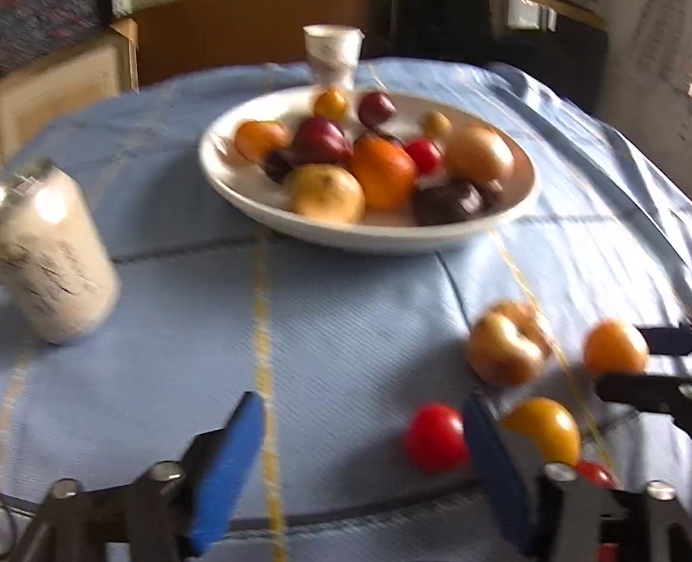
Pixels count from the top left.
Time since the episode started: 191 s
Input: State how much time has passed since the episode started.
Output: 191 s
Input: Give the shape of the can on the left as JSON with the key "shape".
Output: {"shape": "cylinder"}
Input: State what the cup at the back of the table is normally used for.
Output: holding drinks
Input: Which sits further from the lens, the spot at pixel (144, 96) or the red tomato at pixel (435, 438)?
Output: Checking the red tomato at pixel (435, 438) against the spot at pixel (144, 96), the farther from the camera turns out to be the spot at pixel (144, 96).
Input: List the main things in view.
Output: plate of fruit, can, cup, loose round produce, tablecloth, gripper fingers
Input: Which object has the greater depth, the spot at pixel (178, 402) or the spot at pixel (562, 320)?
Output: Between the spot at pixel (178, 402) and the spot at pixel (562, 320), the object deeper in the scene is the spot at pixel (562, 320).
